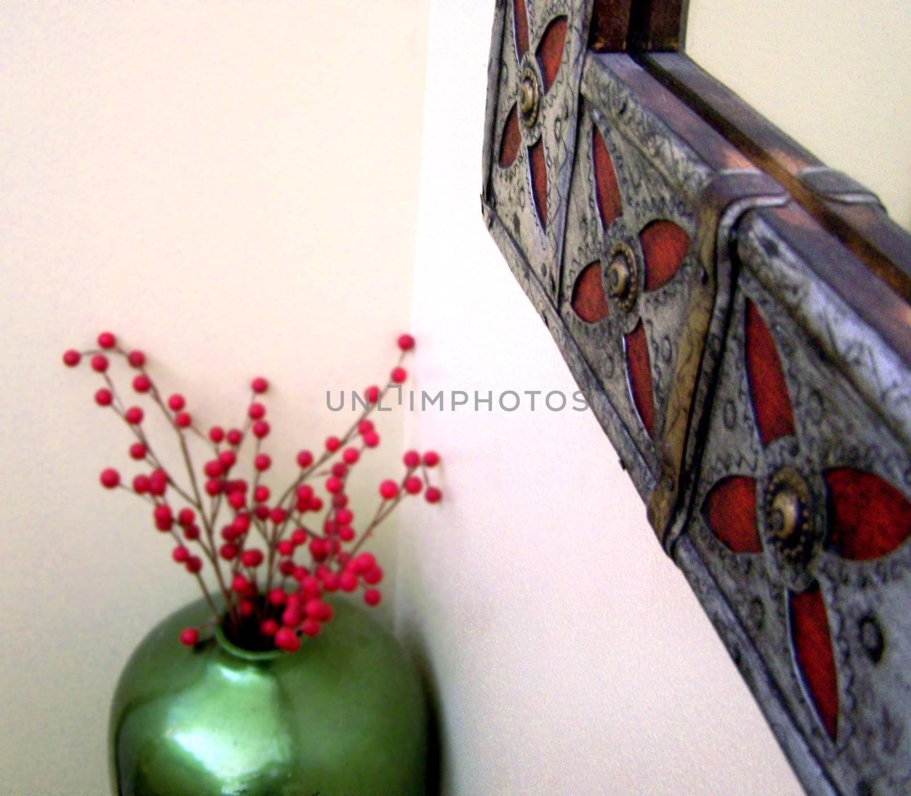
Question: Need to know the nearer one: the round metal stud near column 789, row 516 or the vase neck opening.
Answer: The round metal stud.

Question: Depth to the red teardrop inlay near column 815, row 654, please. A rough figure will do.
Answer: Approx. 41 centimetres.

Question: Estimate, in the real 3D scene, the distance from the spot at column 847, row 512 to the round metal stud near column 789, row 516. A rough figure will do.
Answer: Approx. 2 centimetres.

